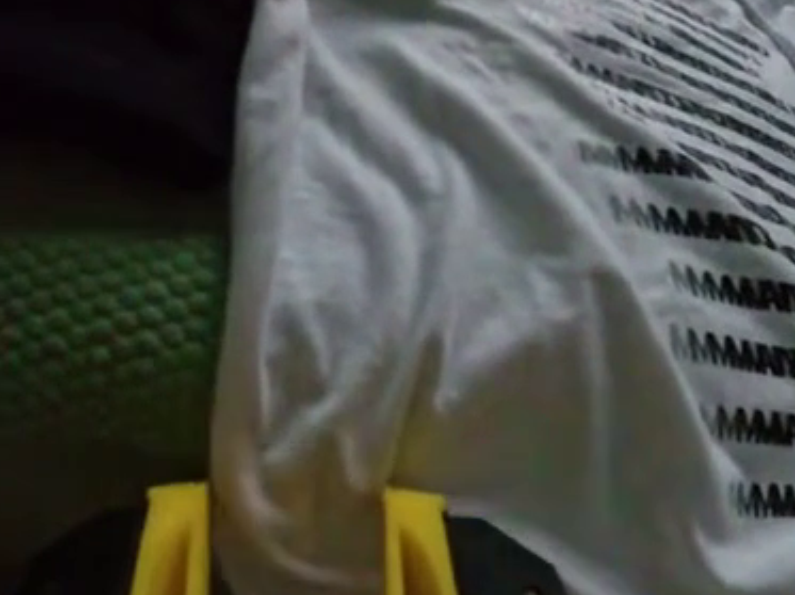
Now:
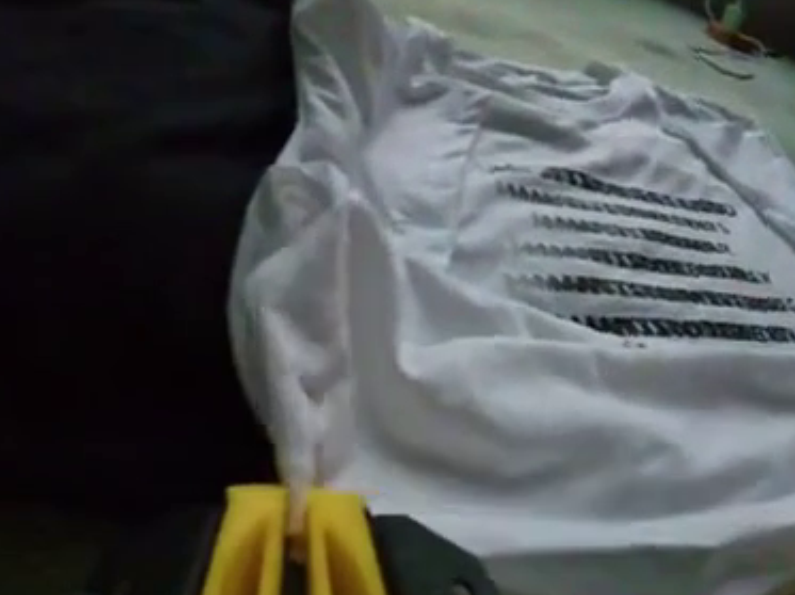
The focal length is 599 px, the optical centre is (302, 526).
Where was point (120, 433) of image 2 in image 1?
[45, 35]
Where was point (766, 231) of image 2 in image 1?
out of view
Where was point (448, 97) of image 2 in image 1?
out of view
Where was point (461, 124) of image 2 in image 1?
out of view
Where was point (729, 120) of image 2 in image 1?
out of view
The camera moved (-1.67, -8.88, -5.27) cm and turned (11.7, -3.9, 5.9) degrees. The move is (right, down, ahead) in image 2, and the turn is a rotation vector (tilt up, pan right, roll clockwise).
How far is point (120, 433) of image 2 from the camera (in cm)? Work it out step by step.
In image 1: (45, 35)
Lens distortion: too large to triangulate
Depth ≈ 25.0 cm
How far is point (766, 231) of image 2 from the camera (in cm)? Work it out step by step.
In image 1: out of view, so can't triangulate
Depth ≈ 43.1 cm
